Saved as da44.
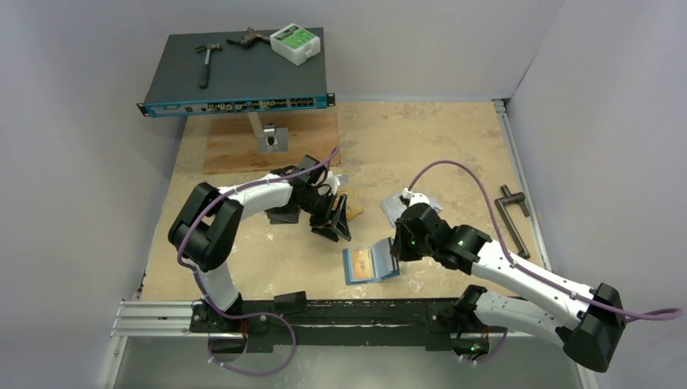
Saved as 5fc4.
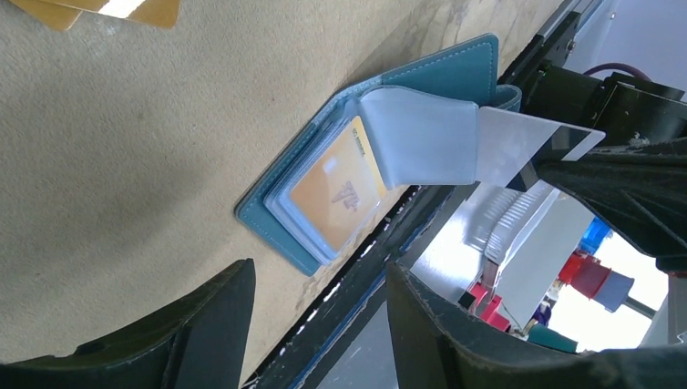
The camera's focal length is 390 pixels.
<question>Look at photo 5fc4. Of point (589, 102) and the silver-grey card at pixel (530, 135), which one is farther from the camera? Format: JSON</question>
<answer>{"answer": "point (589, 102)"}</answer>
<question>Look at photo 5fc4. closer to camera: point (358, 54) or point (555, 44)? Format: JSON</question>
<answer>{"answer": "point (358, 54)"}</answer>
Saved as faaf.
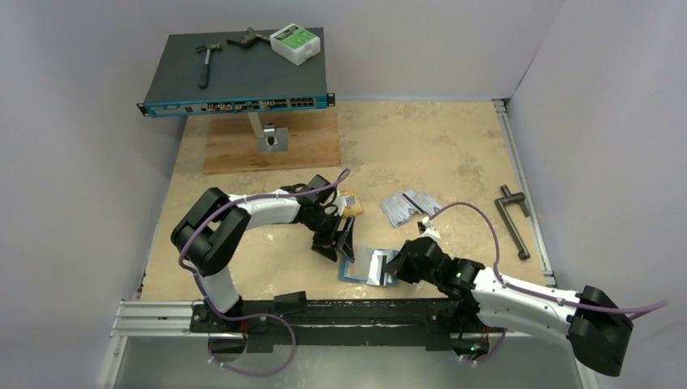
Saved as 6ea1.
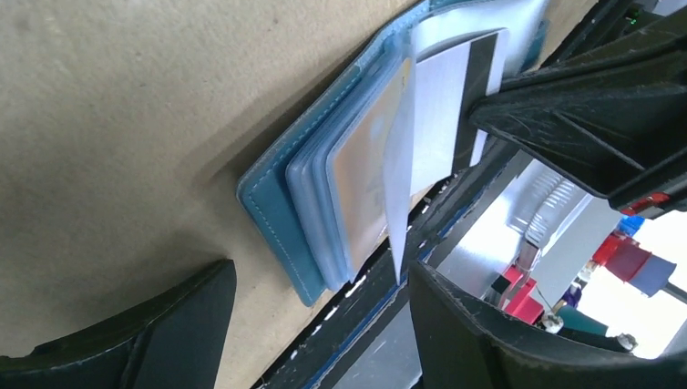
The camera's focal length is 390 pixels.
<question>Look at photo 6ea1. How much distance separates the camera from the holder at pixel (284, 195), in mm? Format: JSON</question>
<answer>{"answer_mm": 134}</answer>
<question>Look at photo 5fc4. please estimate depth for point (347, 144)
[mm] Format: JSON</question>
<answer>{"answer_mm": 202}</answer>
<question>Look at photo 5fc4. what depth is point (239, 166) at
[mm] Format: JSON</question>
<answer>{"answer_mm": 170}</answer>
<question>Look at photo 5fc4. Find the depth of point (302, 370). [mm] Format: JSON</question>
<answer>{"answer_mm": 330}</answer>
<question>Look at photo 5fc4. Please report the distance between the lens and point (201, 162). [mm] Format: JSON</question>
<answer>{"answer_mm": 153}</answer>
